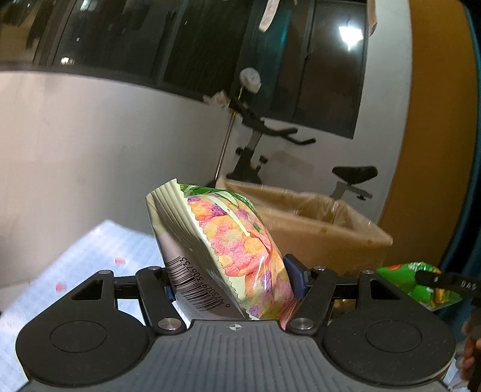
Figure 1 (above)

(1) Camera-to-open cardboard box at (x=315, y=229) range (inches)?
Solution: 10.9
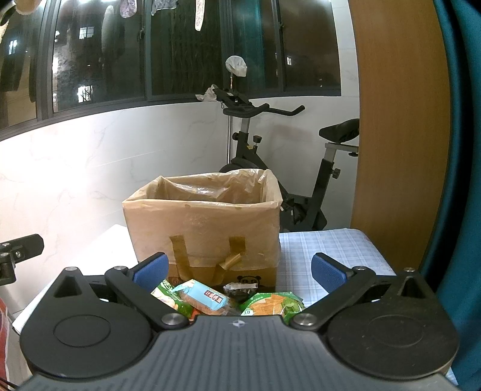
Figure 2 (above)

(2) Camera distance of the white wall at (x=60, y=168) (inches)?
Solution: 36.9
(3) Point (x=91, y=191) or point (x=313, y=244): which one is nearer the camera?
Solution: point (x=313, y=244)
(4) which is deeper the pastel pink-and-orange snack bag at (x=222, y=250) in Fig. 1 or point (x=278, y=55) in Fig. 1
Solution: point (x=278, y=55) in Fig. 1
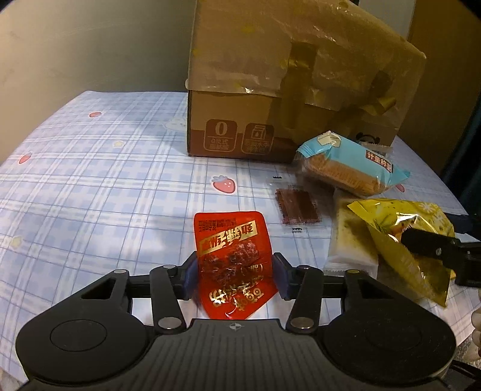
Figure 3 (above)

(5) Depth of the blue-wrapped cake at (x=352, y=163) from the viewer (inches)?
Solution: 6.7
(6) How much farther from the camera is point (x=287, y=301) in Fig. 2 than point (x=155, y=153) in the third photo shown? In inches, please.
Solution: 2.9
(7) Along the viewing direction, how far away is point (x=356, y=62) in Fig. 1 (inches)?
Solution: 48.2
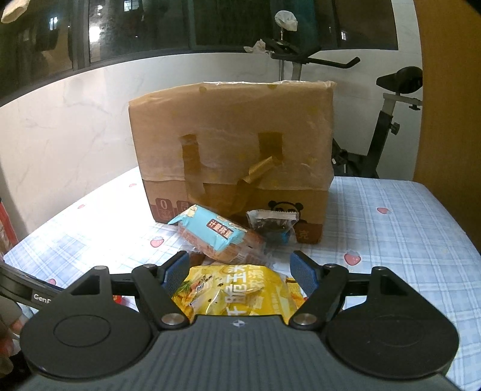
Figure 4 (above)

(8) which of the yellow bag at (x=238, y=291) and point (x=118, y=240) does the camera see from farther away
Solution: point (x=118, y=240)
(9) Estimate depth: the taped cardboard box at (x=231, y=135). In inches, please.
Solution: 10.7
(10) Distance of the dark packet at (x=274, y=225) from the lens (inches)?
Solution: 10.8
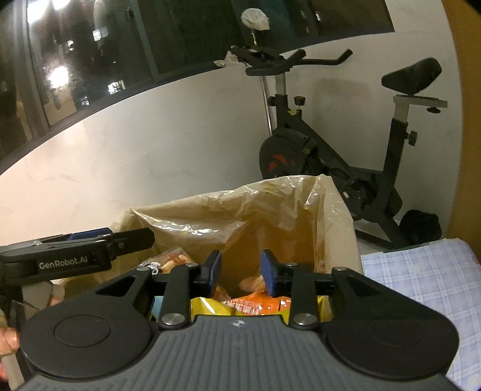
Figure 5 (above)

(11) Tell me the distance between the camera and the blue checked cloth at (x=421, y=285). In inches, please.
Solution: 10.4
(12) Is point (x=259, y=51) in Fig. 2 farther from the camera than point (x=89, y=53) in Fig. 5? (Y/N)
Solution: Y
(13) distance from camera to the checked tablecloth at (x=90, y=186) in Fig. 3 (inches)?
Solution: 8.0
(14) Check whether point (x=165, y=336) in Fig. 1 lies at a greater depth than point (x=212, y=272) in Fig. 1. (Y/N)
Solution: N
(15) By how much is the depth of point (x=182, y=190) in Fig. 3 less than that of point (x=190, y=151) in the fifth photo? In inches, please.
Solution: 38.5
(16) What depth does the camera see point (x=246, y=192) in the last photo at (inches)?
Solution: 10.7
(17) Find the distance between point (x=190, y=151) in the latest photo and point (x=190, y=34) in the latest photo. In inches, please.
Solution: 30.7
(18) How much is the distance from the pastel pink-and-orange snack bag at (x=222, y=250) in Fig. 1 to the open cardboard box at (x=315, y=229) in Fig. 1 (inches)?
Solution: 8.1
